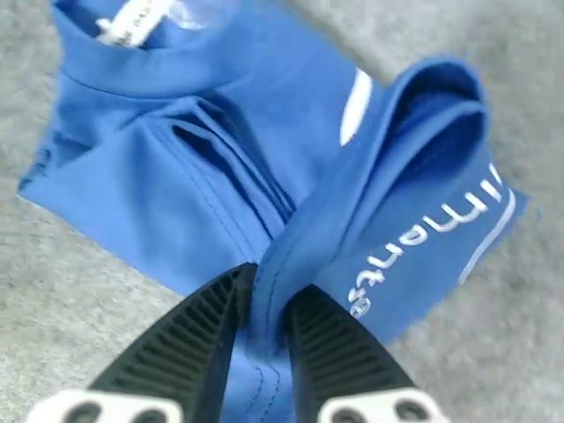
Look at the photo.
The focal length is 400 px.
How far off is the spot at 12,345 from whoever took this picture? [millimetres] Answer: about 219 mm
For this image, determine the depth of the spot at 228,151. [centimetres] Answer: about 15.8 cm
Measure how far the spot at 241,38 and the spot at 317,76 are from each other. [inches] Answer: about 1.3 in
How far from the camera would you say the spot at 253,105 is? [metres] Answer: about 0.159 m
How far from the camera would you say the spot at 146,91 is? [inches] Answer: about 6.0 in
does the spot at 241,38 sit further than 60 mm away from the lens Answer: yes
